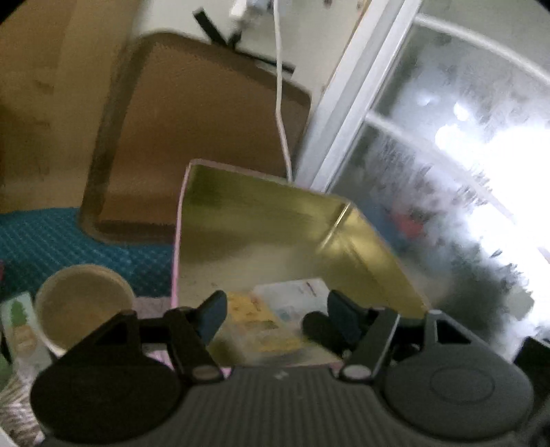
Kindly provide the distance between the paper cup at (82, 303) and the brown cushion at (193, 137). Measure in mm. 289 mm
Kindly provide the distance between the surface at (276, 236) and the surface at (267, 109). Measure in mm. 209 mm
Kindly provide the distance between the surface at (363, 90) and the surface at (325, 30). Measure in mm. 150 mm
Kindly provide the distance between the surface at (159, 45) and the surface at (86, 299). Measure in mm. 309 mm
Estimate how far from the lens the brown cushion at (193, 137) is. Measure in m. 0.348 m
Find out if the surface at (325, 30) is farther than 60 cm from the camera no
